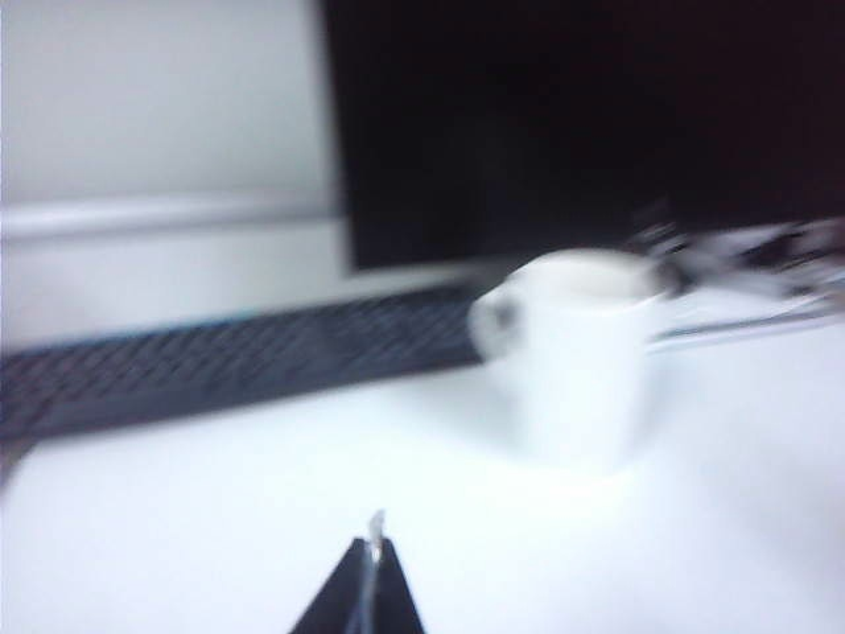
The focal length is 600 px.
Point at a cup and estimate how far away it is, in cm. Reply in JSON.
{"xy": [564, 329], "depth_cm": 32.5}
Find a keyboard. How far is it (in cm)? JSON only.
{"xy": [115, 382], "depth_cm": 42.2}
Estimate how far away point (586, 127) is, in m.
0.467
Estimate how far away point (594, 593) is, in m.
0.292
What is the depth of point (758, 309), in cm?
58.6
